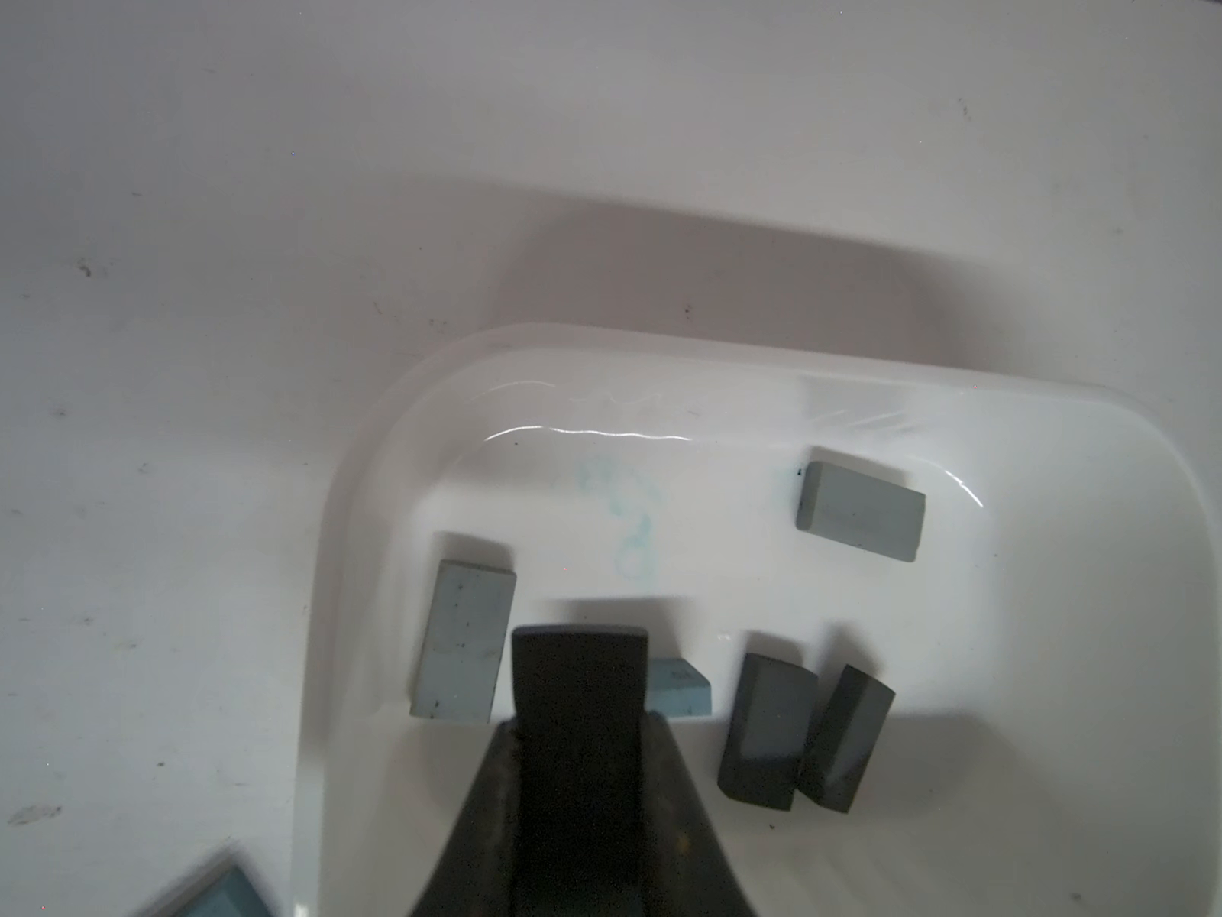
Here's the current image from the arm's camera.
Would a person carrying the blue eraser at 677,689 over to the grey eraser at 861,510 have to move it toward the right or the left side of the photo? right
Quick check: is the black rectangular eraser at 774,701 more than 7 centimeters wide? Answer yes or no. no
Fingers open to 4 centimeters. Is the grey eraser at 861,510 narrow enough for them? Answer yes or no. yes
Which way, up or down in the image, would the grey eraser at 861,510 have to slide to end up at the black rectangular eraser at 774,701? down
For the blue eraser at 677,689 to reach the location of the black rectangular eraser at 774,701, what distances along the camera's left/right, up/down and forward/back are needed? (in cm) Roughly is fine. 4 centimeters right, 1 centimeter down and 2 centimeters forward
